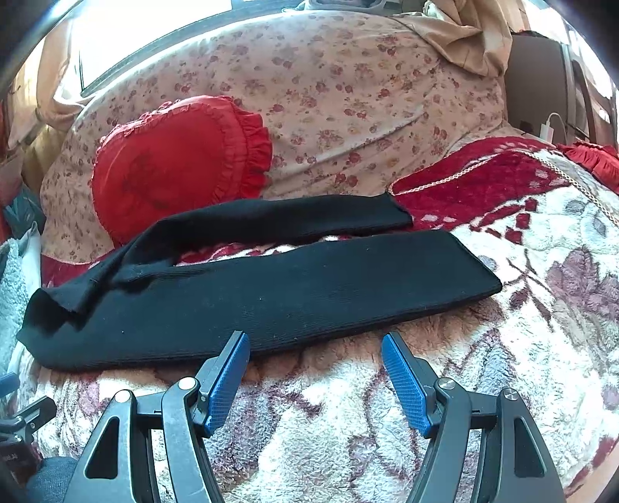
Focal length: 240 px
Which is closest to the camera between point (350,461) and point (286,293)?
point (350,461)
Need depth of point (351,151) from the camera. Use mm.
roughly 430 millimetres
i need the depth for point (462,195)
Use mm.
roughly 292 millimetres
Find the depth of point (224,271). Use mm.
roughly 212 millimetres
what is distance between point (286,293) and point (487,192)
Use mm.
roughly 319 millimetres
